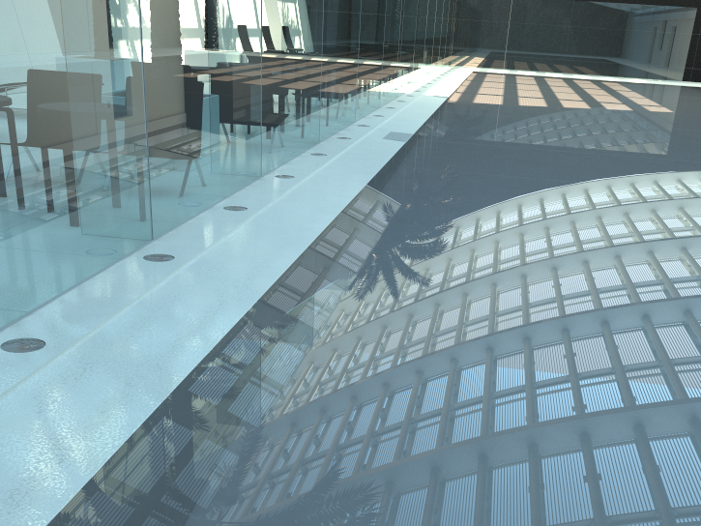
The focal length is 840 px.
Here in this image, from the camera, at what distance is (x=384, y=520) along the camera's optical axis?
8.77 ft

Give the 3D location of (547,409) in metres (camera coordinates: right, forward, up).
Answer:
(0.86, 3.63, -0.63)

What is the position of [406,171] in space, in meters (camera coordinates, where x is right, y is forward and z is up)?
(0.63, 9.88, 0.99)

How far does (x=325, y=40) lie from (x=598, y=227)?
510 cm

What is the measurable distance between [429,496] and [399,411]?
0.72m

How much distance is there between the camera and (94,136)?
503 cm

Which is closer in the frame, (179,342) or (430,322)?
(179,342)

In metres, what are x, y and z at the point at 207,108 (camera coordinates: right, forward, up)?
(-1.11, 6.95, 1.16)

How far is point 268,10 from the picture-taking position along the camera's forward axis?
8532mm

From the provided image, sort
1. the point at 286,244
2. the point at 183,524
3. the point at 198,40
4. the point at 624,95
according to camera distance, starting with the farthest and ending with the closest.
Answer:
the point at 624,95, the point at 198,40, the point at 286,244, the point at 183,524

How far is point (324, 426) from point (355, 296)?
72.4 inches

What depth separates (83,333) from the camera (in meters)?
4.13

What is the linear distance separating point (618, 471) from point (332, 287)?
253 centimetres

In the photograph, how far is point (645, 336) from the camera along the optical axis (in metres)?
4.67

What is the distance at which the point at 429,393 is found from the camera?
3743mm

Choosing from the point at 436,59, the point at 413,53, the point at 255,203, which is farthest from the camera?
the point at 436,59

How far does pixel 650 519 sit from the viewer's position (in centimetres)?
276

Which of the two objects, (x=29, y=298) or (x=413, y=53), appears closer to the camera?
(x=29, y=298)

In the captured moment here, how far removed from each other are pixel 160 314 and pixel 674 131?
551 inches

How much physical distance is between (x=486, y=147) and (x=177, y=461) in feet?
32.8

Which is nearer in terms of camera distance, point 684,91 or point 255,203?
point 255,203

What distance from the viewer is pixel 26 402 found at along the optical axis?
133 inches

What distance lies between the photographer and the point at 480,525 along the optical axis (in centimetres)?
267
